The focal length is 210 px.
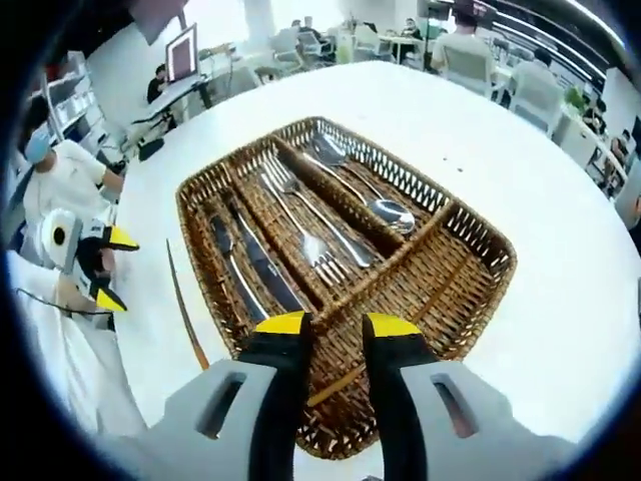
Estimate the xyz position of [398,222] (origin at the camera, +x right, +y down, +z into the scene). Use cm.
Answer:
(6.1, -0.1, 19.3)

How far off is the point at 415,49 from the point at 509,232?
4.016m

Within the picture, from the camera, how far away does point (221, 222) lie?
24.5 centimetres

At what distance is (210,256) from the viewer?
0.215 metres

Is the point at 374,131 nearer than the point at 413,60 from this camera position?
Yes

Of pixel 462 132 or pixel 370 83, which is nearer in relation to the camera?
pixel 462 132

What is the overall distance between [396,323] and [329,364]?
9.9cm

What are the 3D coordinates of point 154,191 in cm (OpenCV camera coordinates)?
(-36.8, -6.7, 32.2)

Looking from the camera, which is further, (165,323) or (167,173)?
(167,173)

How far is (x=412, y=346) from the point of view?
6.7cm

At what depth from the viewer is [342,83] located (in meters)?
0.574

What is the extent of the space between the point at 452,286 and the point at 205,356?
10.03 inches

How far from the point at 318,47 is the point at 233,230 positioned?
4034mm

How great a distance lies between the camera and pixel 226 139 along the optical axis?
39.9 cm

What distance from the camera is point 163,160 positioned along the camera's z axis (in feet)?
1.301

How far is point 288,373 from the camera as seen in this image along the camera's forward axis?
0.064m

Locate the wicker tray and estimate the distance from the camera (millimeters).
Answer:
[199, 201], 267 millimeters

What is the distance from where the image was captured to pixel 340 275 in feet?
0.643
